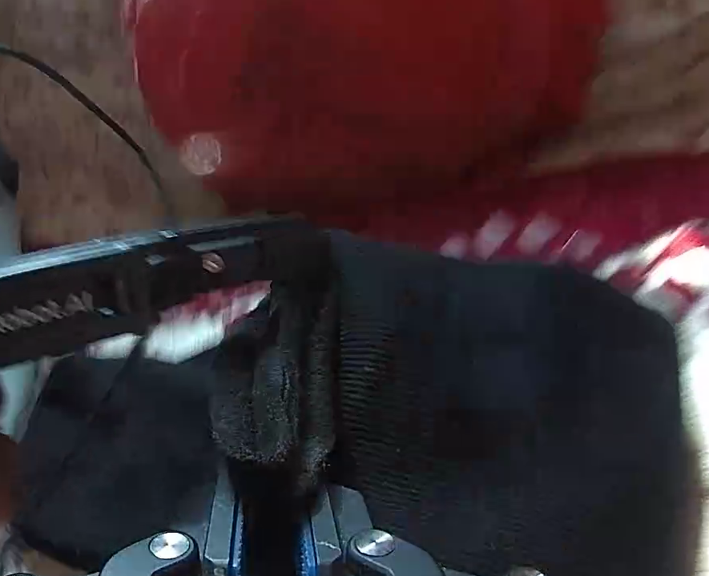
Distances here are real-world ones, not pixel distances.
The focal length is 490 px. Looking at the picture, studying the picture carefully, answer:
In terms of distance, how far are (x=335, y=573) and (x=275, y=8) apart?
0.357m

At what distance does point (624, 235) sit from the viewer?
23.4 cm

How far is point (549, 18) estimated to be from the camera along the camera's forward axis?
28.4cm

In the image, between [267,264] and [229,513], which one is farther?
[267,264]

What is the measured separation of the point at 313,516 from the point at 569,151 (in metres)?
0.371

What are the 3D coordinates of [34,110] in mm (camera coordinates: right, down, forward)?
(-526, -318, 676)

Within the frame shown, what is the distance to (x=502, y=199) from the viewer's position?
31.0cm

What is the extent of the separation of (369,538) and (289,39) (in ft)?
1.115

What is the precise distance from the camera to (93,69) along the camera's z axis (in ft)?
2.022

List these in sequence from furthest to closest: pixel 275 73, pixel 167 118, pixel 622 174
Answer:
pixel 167 118
pixel 275 73
pixel 622 174

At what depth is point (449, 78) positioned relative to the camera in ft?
1.043

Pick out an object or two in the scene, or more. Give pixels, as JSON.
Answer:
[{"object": "pants", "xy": [511, 396]}]

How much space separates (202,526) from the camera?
84mm

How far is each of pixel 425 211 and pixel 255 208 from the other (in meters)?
0.177

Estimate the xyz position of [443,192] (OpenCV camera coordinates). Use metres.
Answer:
(0.068, -0.071, 0.362)

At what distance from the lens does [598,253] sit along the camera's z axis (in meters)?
0.234

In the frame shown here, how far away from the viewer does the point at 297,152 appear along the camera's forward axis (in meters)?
0.384

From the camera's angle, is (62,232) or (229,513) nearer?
(229,513)
